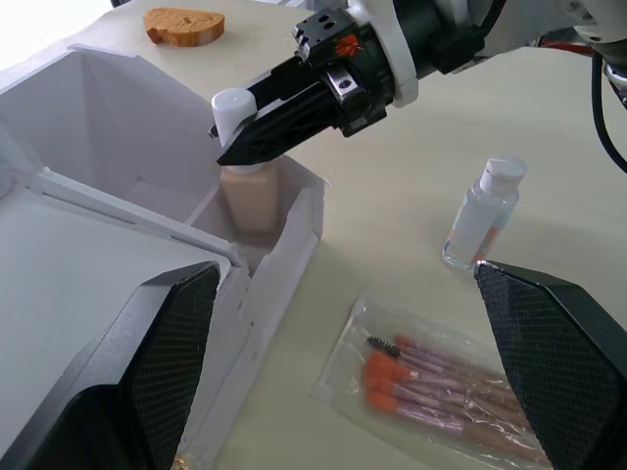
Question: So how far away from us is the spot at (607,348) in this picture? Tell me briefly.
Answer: The camera depth at the spot at (607,348) is 0.060 m.

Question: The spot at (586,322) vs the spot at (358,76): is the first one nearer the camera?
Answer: Yep.

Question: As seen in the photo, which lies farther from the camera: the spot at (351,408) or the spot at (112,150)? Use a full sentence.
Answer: Measured from the camera, the farther of the spot at (351,408) and the spot at (112,150) is the spot at (112,150).

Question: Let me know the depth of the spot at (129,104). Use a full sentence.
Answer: The distance from the camera to the spot at (129,104) is 0.267 m.

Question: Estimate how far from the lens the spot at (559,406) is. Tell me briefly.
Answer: The spot at (559,406) is at a depth of 0.068 m.

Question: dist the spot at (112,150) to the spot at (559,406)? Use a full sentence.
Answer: The straight-line distance between the spot at (112,150) and the spot at (559,406) is 0.312 m.

